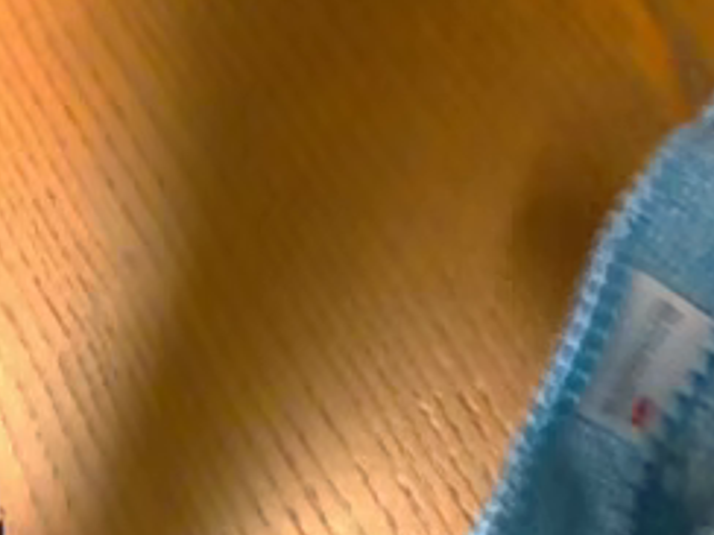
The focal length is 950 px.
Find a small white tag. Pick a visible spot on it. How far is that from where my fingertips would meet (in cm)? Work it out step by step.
Where the fingertips would meet: at (434, 506), depth ≈ 9.5 cm
Small white tag: at (662, 337), depth ≈ 14.2 cm
Forward = object depth - fingertip depth = 14.2 - 9.5 = 4.7 cm
Right of the fingertips ≈ 3.4 cm
Down from the fingertips ≈ -0.8 cm
Total distance = √(forward² + right² + down²) = √(4.7² + 3.4² + (-0.8)²) = 5.9 cm
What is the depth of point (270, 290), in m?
0.17
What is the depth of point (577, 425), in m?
0.14
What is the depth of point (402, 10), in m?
0.16
